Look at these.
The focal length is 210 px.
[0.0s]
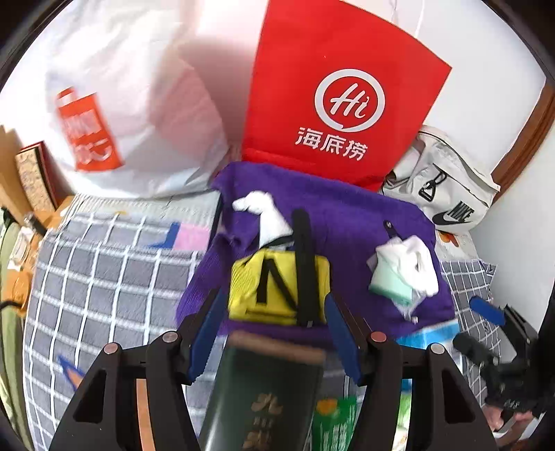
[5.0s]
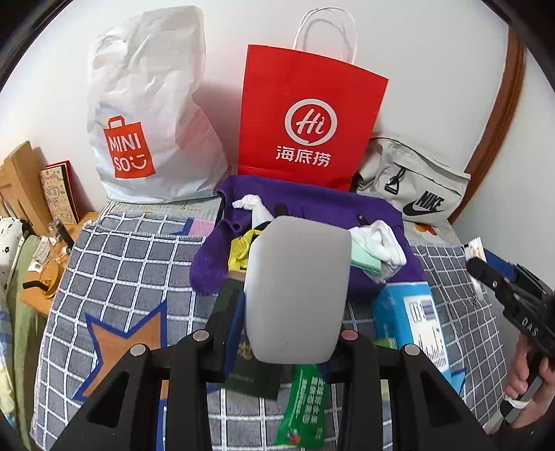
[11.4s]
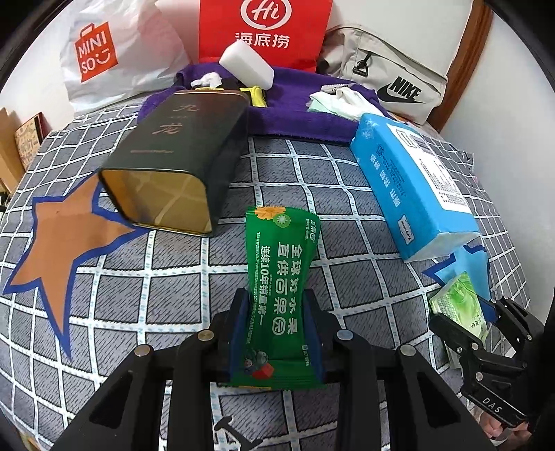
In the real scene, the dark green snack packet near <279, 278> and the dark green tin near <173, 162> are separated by 87 millimetres, point to point.
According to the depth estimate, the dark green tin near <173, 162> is 97 millimetres from the camera.
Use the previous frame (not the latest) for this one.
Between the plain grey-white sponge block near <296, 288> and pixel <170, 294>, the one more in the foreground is the plain grey-white sponge block near <296, 288>.
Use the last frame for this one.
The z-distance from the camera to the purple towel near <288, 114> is 194 millimetres.
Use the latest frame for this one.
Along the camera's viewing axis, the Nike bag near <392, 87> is 308 millimetres out.
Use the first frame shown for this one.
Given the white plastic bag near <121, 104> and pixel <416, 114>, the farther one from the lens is pixel <416, 114>.
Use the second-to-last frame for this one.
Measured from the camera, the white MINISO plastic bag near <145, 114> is 197 millimetres away.
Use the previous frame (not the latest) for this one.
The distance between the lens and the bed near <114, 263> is 254 millimetres.
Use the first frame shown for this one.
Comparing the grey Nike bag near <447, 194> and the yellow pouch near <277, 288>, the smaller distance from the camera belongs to the yellow pouch.
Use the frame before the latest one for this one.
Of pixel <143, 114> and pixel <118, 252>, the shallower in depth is pixel <143, 114>.
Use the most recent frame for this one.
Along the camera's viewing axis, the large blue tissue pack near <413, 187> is 140 millimetres out.
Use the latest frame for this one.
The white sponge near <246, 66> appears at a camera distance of 205 millimetres.
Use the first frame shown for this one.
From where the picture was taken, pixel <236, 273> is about 199 millimetres away.
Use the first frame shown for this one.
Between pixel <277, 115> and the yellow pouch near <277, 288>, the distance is 194 millimetres.
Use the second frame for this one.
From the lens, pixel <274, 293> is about 68 millimetres away.
